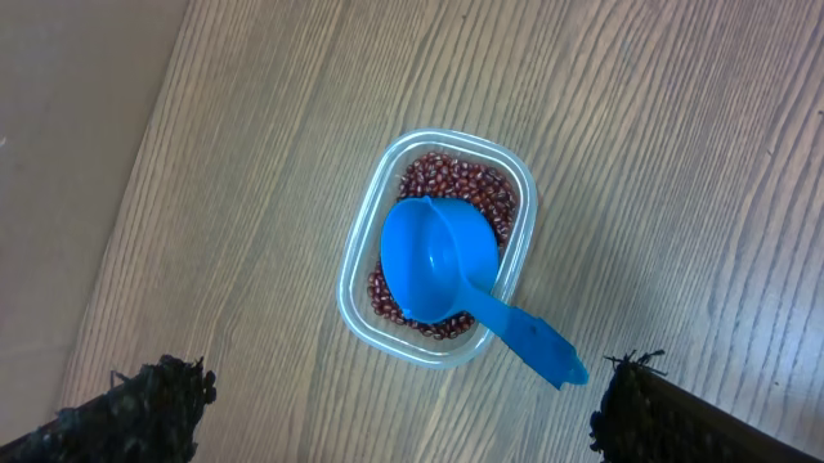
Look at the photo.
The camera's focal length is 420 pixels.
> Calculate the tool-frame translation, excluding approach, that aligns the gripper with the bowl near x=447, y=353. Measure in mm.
right 26 millimetres, down 125 millimetres
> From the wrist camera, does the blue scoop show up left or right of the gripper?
right
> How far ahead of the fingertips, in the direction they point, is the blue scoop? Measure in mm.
203 millimetres
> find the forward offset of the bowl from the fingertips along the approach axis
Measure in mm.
154 millimetres
